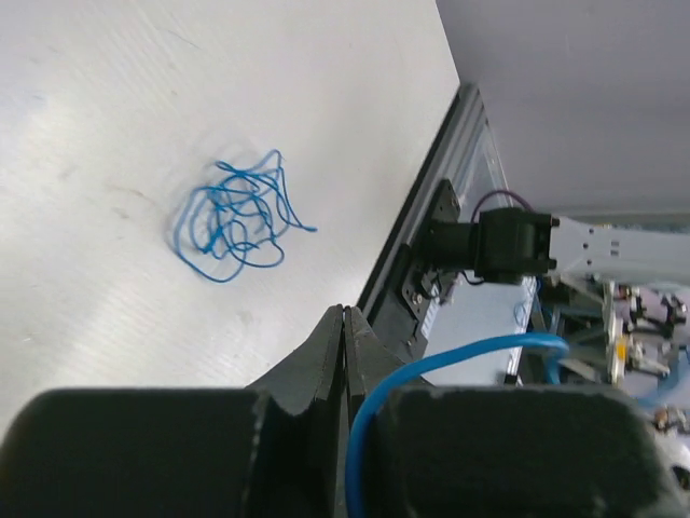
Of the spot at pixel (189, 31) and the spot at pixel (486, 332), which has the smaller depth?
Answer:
The spot at pixel (189, 31).
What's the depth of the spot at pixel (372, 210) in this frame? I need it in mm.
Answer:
About 458 mm.
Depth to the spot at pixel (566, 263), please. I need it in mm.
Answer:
About 454 mm.
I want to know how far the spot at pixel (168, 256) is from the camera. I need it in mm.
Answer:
About 271 mm.
